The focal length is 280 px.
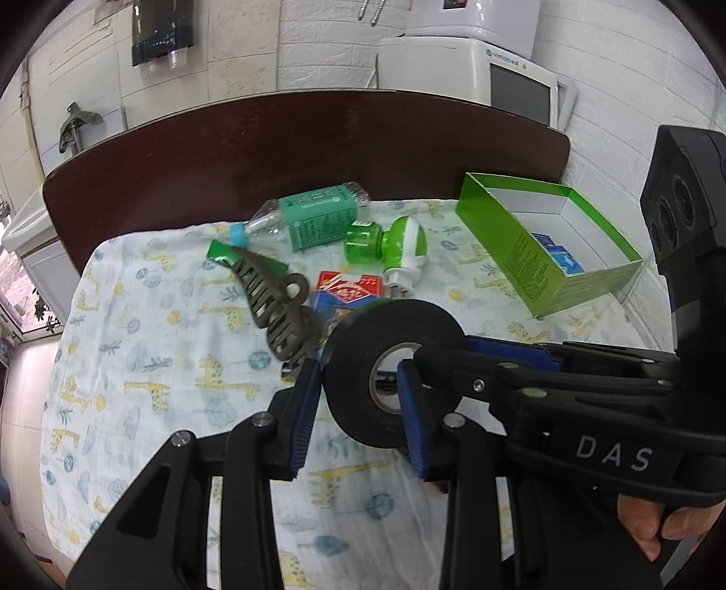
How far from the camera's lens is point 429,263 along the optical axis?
0.998 feet

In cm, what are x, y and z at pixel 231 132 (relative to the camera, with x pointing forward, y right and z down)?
(23.0, -14.0, -17.3)

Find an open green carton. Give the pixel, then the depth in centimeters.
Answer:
(522,258), 27.0 centimeters

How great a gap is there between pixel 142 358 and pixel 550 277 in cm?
40.3

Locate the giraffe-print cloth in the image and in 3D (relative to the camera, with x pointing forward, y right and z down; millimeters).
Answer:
(150, 363), at (192, -194, 60)

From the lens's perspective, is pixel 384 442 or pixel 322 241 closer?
pixel 384 442

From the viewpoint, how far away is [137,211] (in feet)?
0.80

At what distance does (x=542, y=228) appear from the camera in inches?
15.45

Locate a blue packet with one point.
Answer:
(558, 256)

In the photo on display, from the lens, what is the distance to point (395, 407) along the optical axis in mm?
117

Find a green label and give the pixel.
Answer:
[313,217]

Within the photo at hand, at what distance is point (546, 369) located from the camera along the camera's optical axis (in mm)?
110

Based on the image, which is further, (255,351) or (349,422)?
(255,351)

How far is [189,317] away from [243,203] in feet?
0.48

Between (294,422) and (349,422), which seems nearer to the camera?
(294,422)

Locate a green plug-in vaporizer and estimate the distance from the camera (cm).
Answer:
(389, 249), 25.5 cm

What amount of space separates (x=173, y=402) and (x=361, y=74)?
2.802ft

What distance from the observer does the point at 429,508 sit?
0.14 meters

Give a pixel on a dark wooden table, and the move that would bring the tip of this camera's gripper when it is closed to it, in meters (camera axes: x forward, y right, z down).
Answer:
(272,149), offset (0.129, -0.099, -0.194)

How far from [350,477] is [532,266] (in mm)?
262

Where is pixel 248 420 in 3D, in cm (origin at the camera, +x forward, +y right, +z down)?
(7.3, -3.5, 3.7)

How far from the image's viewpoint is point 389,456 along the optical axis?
0.17 m

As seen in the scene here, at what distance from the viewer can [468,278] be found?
0.29 metres
